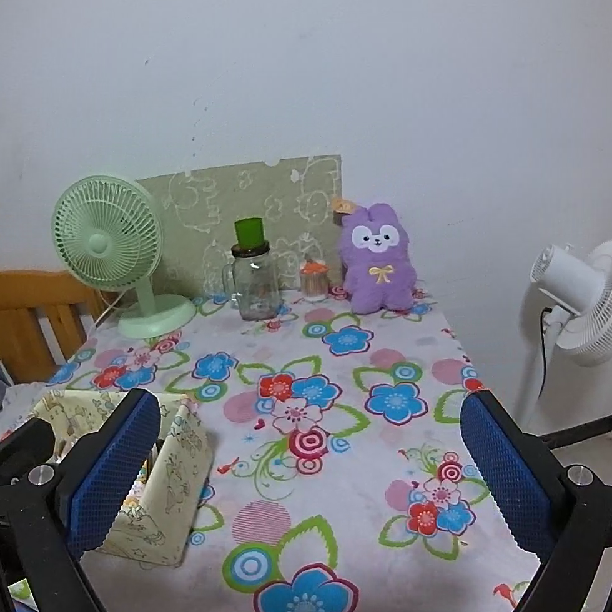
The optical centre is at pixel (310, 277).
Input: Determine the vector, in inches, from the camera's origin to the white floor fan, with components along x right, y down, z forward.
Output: (23.6, 0.6, 24.5)
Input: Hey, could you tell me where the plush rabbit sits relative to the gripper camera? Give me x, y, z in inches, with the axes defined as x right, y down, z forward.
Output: (5.0, -0.5, 27.2)
